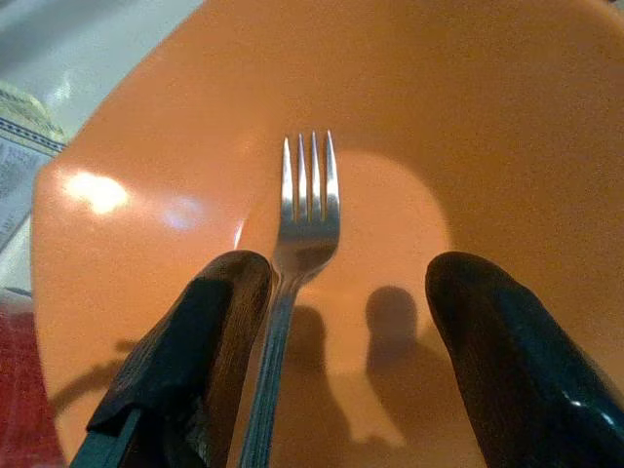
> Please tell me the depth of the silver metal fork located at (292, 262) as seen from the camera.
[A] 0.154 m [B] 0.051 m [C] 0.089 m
A
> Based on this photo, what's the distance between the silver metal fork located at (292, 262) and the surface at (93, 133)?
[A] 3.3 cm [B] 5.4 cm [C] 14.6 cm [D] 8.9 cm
D
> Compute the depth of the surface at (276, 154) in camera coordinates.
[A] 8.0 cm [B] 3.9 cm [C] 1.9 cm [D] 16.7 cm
D
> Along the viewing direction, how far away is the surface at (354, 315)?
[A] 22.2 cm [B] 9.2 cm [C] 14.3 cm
C
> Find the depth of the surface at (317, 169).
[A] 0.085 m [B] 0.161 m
B
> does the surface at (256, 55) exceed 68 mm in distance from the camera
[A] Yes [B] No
A
